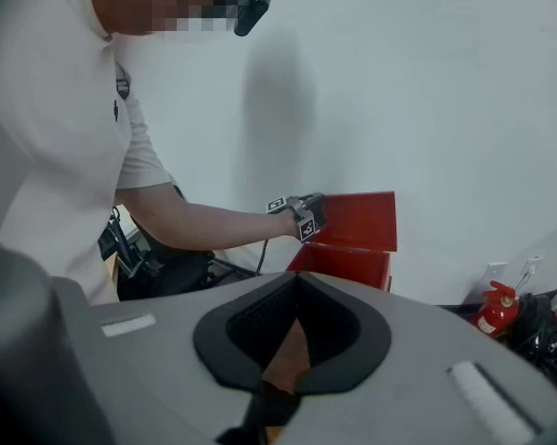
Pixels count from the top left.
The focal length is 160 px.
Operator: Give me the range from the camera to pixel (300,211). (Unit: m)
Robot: Roughly 0.445 m.
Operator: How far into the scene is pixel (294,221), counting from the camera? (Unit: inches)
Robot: Roughly 17.0 in.
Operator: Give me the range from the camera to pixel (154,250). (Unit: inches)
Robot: Roughly 43.9 in.
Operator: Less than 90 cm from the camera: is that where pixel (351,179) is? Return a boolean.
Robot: True
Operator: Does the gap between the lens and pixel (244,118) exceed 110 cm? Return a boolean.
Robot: False
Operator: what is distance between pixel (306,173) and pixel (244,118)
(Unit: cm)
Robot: Roughly 30.3 cm.
